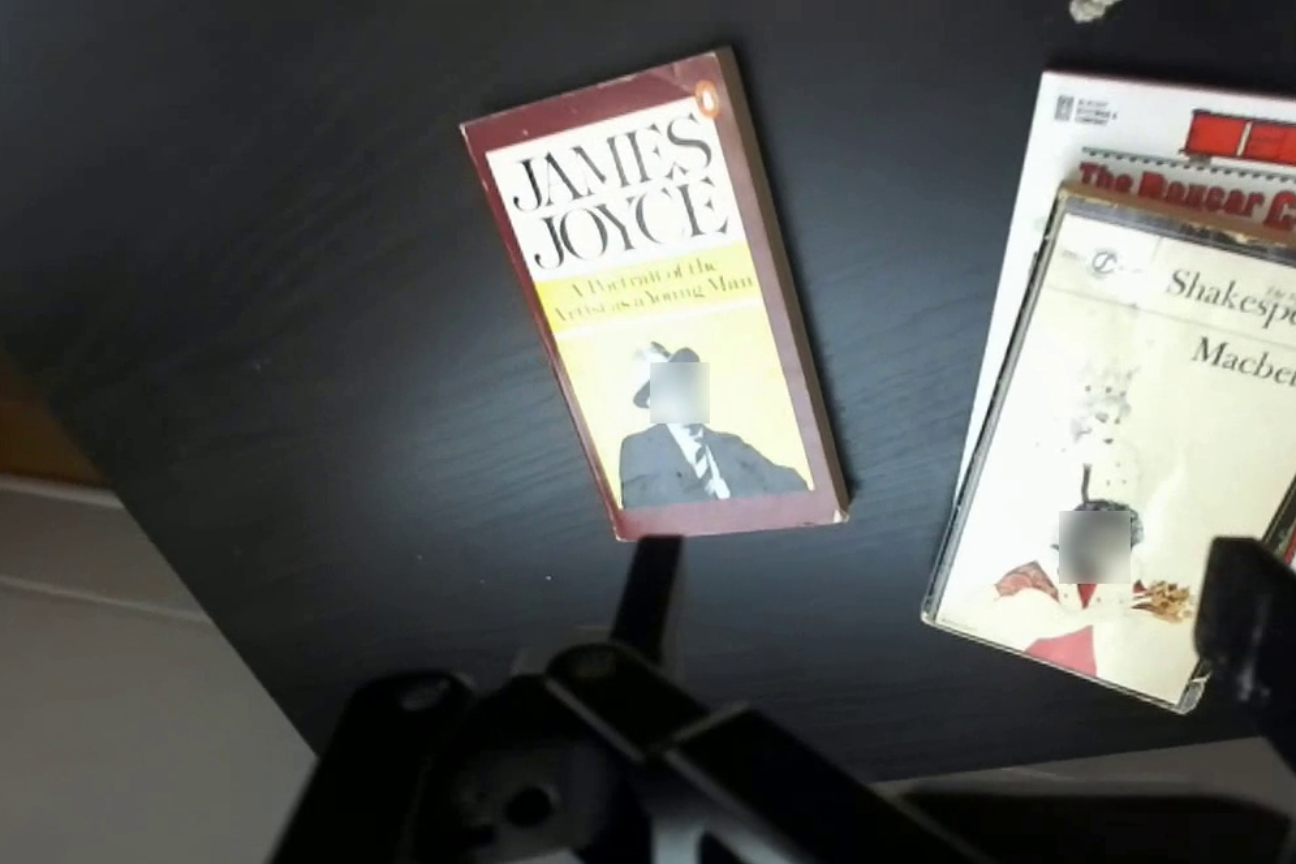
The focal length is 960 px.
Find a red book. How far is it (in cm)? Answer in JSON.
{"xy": [621, 167], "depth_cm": 34.2}
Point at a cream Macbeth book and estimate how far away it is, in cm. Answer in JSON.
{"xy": [1211, 327], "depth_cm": 29.8}
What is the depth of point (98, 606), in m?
1.035
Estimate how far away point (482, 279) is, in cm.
39.8
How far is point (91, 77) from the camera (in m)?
0.404
